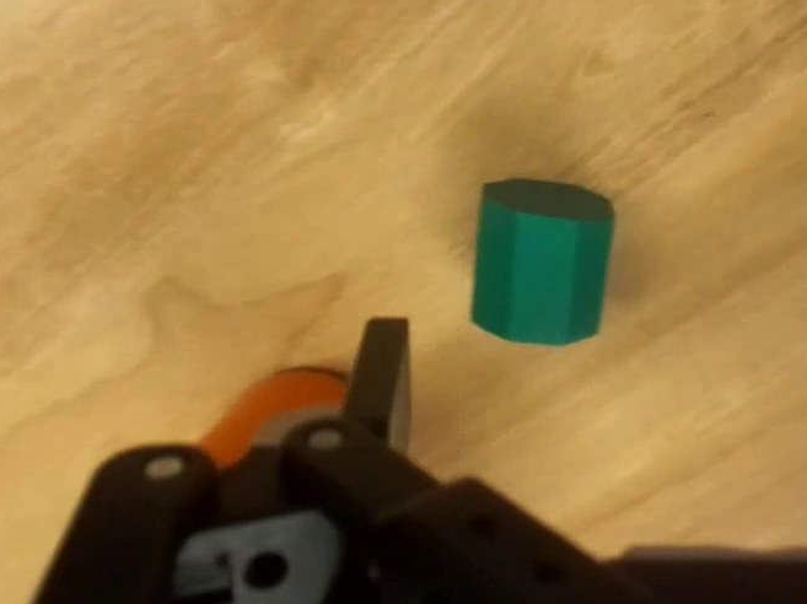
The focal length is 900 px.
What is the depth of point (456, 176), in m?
0.27
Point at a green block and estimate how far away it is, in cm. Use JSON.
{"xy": [544, 226], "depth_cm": 23.9}
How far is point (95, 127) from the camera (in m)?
0.27
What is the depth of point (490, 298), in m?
0.25
